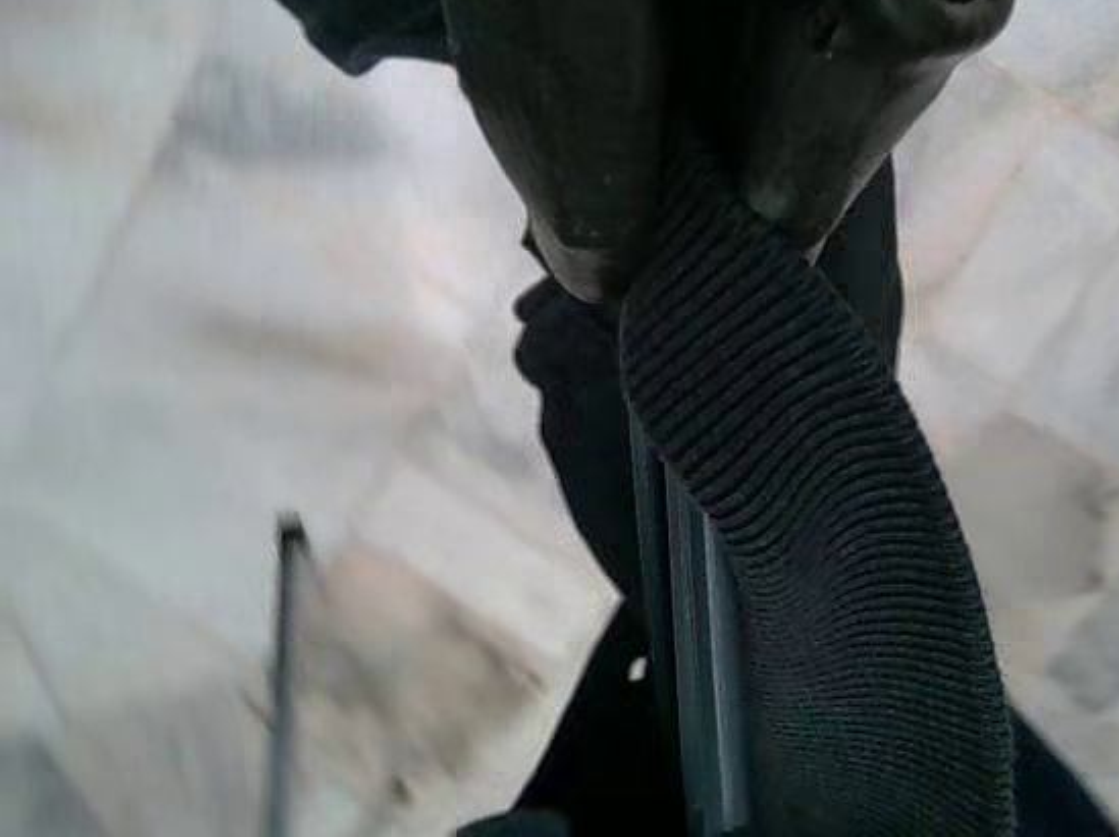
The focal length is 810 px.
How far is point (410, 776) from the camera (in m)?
1.08
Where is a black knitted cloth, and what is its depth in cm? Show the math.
Pixel: (763, 394)
Edge pixels: (720, 529), (935, 465)
Size in the image = √((935 − 720)² + (529 − 465)²) = 224 px
True size ≈ 2.2 cm
Depth = focal length × true size ÷ size in the image = 810 × 2.2 ÷ 224 = 8.0 cm
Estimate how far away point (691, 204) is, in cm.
7.0
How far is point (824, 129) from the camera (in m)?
0.06
